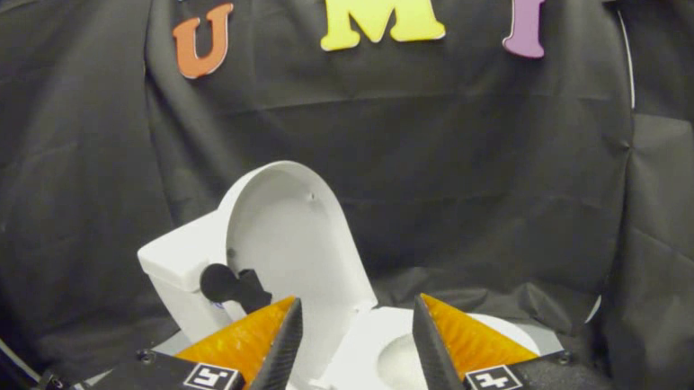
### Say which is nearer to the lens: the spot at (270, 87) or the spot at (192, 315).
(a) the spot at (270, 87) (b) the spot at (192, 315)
b

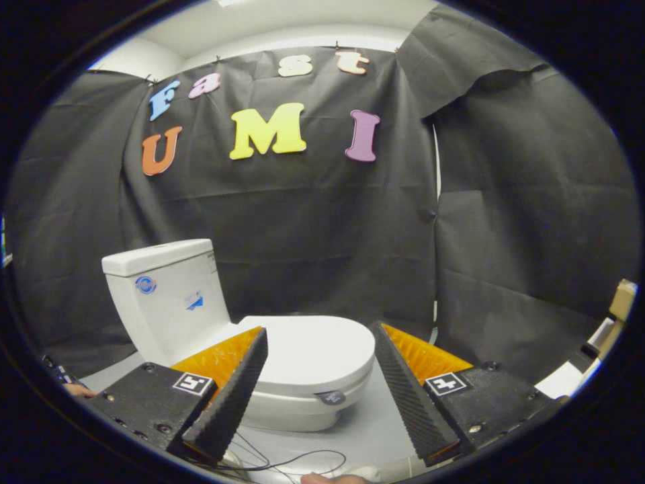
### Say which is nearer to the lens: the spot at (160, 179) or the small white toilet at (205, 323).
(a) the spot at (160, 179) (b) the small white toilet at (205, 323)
b

